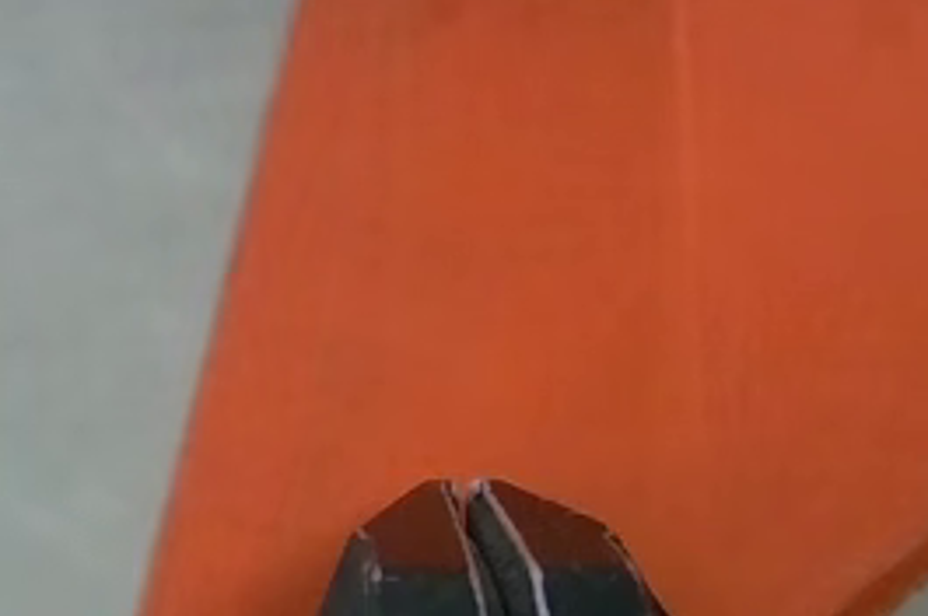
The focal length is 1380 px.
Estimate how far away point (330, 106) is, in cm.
12.5
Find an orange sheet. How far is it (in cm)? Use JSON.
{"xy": [688, 194], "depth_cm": 12.1}
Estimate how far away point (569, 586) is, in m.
0.077
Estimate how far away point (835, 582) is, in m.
0.099
